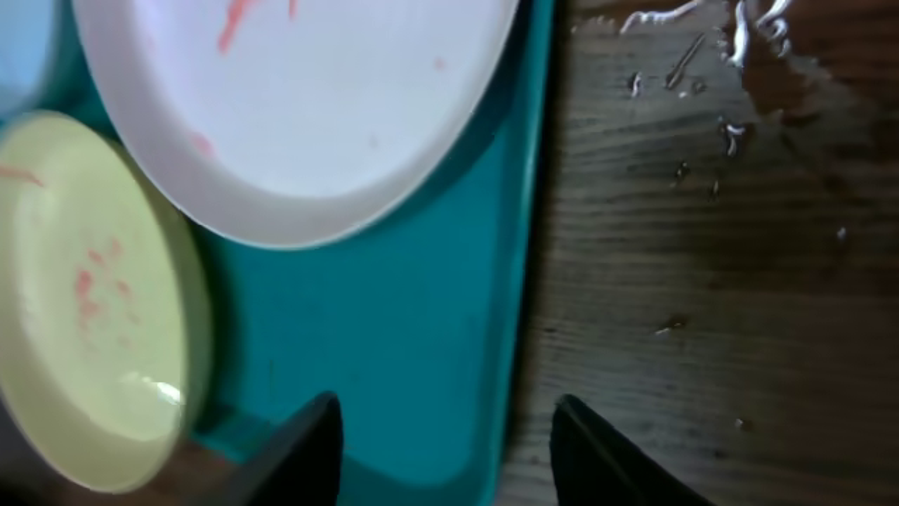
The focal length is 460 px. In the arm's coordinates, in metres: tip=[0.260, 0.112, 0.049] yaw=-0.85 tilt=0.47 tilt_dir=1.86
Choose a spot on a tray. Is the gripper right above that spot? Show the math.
Tray: at (408, 323)
Spot straight below the gripper: (519, 325)
Error right in the picture ~ -0.041 m
Error up in the picture ~ -0.007 m
Picture right, in the arm's axes = (cos(yaw), sin(yaw)) = (cos(-0.85), sin(-0.85)) = (0.660, -0.751)
Picture up, in the arm's axes = (-sin(yaw), cos(yaw)) = (0.751, 0.660)
Move = error right * picture right + error up * picture up = -0.041 * (0.660, -0.751) + (-0.007) * (0.751, 0.660) = (-0.032, 0.026) m
New position = tip + move = (0.260, 0.112) + (-0.032, 0.026) = (0.228, 0.138) m
Distance to move = sqrt((-0.032)**2 + 0.026**2) = 0.041 m
Lined up (within 0.02 m)? 0.041 >= 0.02, so no
